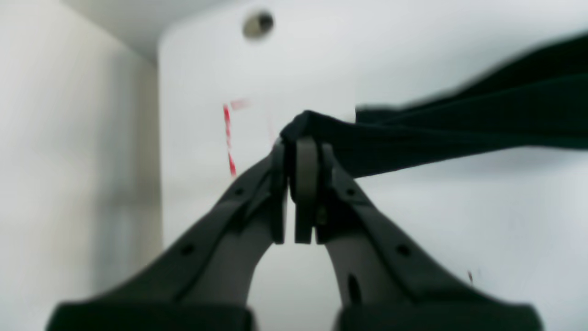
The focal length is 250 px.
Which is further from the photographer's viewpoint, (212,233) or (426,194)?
(426,194)

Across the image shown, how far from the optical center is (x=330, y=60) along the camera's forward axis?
383mm

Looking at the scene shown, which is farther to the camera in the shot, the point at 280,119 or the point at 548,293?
the point at 280,119

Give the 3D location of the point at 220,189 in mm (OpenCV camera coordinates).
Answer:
(-129, 34, 410)

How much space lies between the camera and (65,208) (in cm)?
45.3

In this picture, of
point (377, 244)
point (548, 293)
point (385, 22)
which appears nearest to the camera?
point (377, 244)

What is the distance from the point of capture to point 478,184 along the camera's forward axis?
0.29 m

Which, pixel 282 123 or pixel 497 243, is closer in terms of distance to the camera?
pixel 497 243

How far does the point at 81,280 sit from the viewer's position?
463 mm

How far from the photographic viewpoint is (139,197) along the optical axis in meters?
0.56

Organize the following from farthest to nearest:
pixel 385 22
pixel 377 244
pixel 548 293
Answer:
pixel 385 22 → pixel 548 293 → pixel 377 244

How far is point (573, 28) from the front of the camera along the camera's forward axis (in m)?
0.28

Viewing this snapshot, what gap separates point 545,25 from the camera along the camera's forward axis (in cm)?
29.4

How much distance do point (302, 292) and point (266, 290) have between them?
54 millimetres

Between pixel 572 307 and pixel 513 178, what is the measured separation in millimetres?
140

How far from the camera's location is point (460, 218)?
0.29 meters

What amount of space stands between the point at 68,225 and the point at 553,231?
72.3 centimetres

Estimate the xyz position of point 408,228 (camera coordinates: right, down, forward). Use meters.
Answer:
(0.136, 0.075, 0.309)

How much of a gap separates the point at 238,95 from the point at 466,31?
0.34 m

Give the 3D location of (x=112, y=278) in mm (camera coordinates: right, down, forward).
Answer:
(-383, 227, 508)

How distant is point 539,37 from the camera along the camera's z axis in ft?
0.97

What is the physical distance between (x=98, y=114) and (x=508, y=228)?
0.73m

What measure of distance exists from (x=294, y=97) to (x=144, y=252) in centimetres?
46.3
